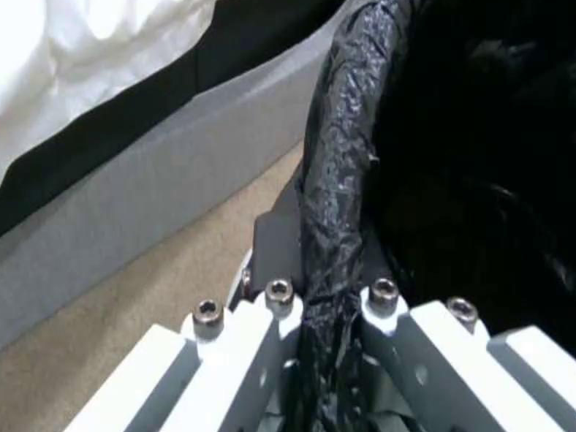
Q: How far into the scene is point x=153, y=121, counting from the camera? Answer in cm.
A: 50.9 centimetres
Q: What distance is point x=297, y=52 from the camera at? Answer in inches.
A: 29.3 inches
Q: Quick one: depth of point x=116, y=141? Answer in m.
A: 0.465 metres
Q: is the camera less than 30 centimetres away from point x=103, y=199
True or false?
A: false
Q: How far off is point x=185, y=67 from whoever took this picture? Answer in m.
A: 0.518 metres
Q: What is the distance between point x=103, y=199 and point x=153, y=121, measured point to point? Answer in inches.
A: 4.3 inches
